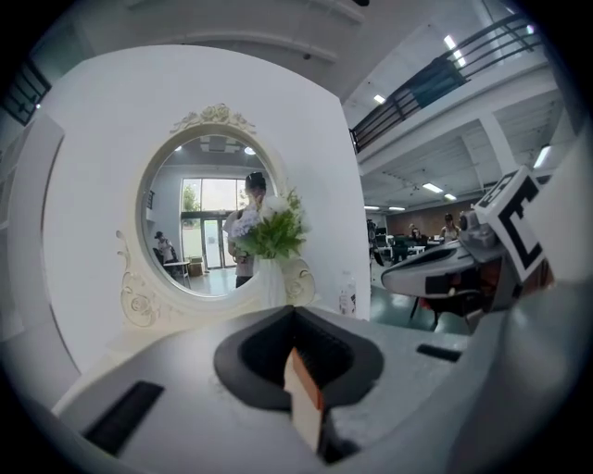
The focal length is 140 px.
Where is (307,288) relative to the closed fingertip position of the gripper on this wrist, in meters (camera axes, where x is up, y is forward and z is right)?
(-0.127, 0.358, 0.035)

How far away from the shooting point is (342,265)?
57.7cm

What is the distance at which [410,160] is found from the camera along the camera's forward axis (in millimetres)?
2138

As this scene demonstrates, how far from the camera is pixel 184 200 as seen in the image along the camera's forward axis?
0.374 m

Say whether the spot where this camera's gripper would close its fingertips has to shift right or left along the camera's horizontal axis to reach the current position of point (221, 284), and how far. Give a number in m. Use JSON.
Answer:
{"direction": "left", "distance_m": 0.241}

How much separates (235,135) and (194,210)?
303mm

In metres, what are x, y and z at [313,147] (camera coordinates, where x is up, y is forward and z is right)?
(0.388, 0.544, 0.081)

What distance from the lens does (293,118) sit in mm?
506

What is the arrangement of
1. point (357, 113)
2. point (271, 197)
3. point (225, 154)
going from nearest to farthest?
point (271, 197) < point (225, 154) < point (357, 113)

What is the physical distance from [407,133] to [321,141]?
7.990 ft

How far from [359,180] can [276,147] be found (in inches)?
17.64

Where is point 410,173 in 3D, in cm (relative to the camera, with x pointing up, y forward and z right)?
(159.8, 275.6, 292.9)

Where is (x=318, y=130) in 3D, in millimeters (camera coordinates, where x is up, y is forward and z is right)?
(508, 565, 111)

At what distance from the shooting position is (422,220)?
151.68 inches

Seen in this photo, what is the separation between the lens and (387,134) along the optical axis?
193.4 centimetres

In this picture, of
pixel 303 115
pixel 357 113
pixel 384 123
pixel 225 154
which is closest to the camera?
pixel 225 154

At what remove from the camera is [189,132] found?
0.343 m

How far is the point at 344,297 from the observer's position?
1.527 ft

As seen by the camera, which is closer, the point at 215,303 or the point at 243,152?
the point at 215,303

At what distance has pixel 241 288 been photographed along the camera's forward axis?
0.407 metres

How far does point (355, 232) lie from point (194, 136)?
762 mm

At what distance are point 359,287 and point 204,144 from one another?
0.879 m

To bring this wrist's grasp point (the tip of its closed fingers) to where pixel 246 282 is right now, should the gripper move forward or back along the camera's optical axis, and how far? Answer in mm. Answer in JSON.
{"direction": "forward", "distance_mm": 310}

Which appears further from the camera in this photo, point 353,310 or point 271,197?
point 353,310

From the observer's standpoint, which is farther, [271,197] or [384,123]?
[384,123]

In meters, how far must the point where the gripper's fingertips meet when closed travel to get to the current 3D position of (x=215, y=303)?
0.378

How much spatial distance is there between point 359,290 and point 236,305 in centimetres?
53.7
